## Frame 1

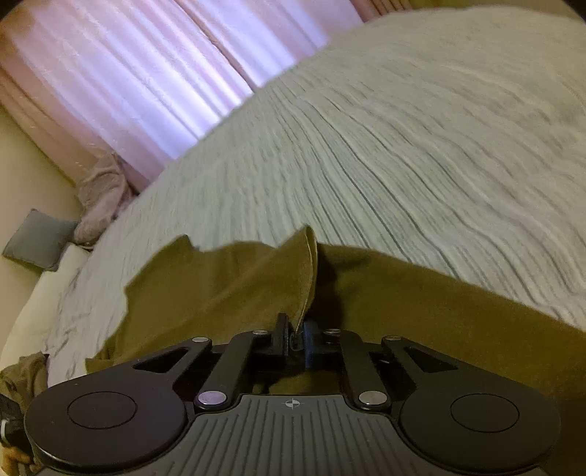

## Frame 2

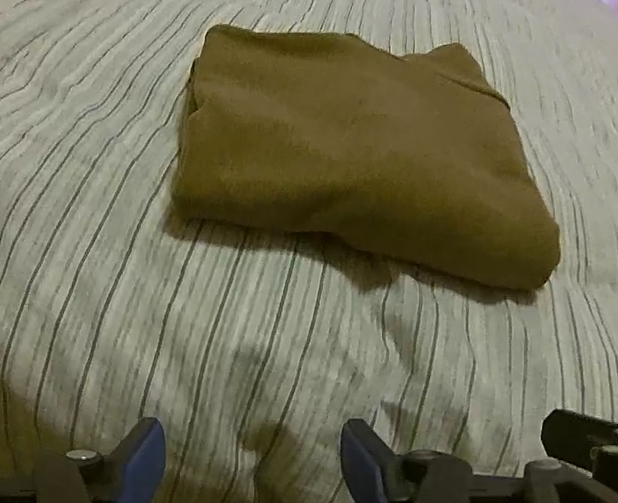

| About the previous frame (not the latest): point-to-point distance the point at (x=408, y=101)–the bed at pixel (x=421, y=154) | 4.6in |
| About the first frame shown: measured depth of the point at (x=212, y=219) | 15.3in |
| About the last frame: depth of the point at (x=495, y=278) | 12.0in |
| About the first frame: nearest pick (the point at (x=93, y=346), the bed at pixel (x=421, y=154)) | The bed at pixel (x=421, y=154) |
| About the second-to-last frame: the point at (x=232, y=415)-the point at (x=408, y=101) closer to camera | The point at (x=232, y=415) |
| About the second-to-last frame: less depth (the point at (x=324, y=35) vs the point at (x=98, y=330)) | The point at (x=98, y=330) |
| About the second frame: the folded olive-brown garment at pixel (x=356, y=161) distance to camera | 11.1in |
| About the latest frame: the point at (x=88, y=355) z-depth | 9.2in |
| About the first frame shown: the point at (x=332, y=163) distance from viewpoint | 11.2in |
